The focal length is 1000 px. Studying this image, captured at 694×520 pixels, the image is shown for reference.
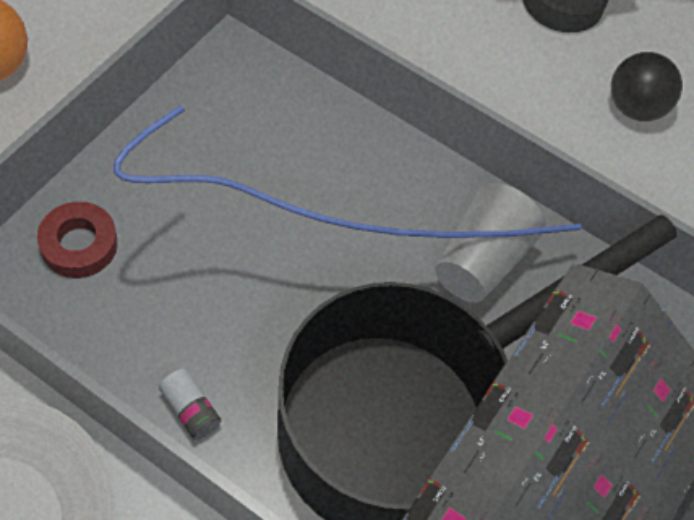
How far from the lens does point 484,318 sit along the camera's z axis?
2.795ft

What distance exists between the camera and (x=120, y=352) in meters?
0.806

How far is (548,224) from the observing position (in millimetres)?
904

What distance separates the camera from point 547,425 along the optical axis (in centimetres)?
62.1

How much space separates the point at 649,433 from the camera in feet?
2.223

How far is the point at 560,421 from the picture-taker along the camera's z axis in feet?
2.041

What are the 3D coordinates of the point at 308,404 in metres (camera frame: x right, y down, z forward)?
(-0.030, 0.114, 0.796)

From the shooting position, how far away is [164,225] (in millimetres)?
866

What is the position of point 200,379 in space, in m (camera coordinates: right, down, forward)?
(-0.117, 0.096, 0.801)

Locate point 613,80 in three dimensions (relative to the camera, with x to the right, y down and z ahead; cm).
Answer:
(25.5, -17.2, 94.8)

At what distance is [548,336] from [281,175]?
13.09 inches

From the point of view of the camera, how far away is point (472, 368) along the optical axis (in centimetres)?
78.9

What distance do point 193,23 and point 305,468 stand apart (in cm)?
45.8

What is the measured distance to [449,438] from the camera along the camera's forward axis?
2.604 feet

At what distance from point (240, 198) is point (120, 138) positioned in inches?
4.96
